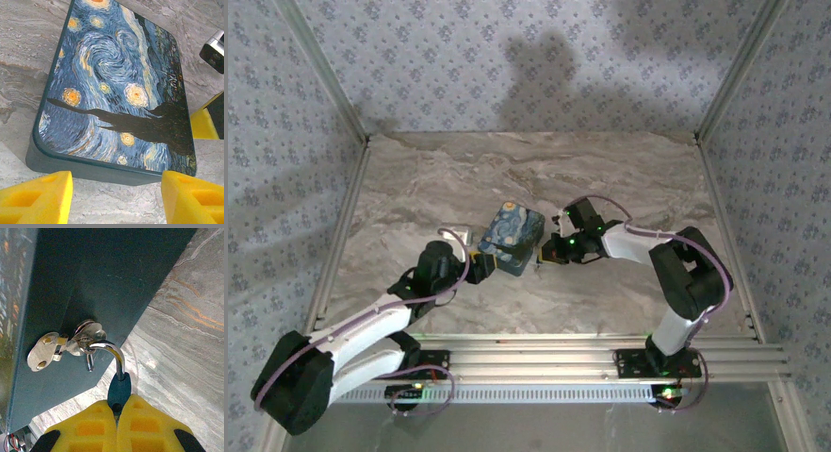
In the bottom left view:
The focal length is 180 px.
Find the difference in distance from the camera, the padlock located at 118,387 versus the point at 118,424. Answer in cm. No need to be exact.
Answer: 2 cm.
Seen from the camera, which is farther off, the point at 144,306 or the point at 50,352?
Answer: The point at 144,306 is the more distant one.
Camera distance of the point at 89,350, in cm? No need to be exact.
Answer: 8 cm, roughly.
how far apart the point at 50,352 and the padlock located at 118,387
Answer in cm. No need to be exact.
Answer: Best guess: 4 cm.
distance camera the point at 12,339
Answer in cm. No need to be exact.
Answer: I'd say 7 cm.
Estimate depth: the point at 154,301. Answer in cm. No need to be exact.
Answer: Approximately 11 cm.
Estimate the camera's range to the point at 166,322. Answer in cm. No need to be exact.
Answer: I'd estimate 10 cm.
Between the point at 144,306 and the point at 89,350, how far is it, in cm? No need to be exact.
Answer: roughly 4 cm
